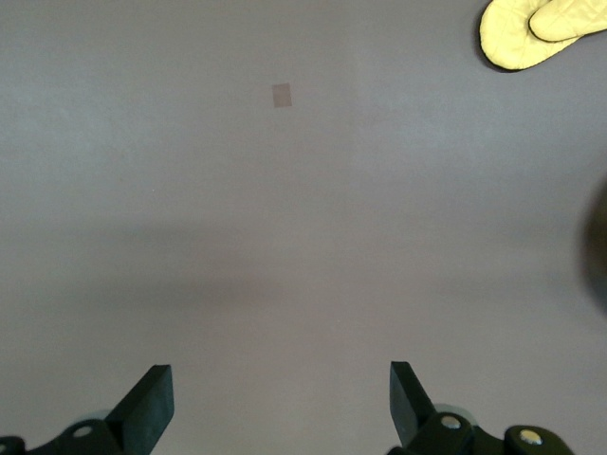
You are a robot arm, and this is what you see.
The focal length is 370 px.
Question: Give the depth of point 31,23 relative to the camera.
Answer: 472 mm.

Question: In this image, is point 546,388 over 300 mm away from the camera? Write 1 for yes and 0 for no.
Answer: 1

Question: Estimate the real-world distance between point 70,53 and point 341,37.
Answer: 357 mm.

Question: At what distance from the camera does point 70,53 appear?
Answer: 479 mm.

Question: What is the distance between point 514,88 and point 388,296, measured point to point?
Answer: 332 mm.

